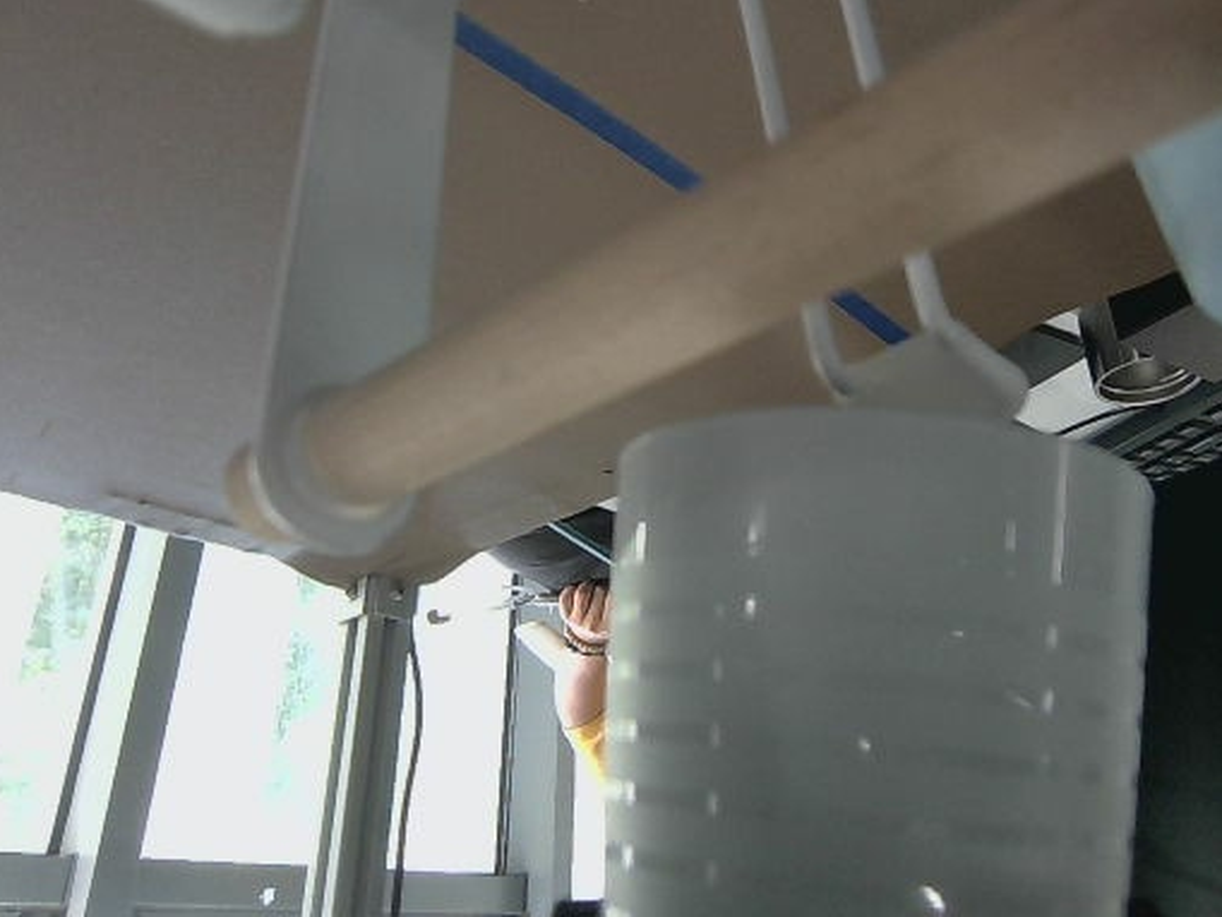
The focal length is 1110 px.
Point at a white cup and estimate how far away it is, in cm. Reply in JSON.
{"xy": [882, 610], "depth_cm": 10.8}
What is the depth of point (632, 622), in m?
0.124
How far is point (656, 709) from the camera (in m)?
0.118
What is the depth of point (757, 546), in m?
0.112
